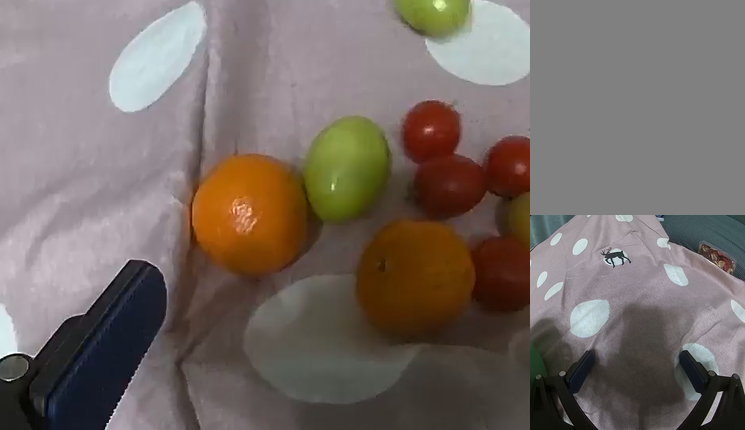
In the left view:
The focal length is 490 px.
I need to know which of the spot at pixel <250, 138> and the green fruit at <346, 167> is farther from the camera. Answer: Farther: the spot at pixel <250, 138>
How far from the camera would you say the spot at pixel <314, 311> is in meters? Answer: Roughly 0.188 m.
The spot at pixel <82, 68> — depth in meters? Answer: Somewhere near 0.271 m.
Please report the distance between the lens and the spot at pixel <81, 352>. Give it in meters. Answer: Looks like 0.084 m.
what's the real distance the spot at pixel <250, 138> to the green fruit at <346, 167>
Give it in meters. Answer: It comes to 0.060 m.
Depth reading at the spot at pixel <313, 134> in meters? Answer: 0.230 m or so.
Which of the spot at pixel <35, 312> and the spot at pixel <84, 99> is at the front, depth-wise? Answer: It's the spot at pixel <35, 312>.
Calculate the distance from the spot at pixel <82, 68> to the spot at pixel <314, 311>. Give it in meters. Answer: Looks like 0.197 m.
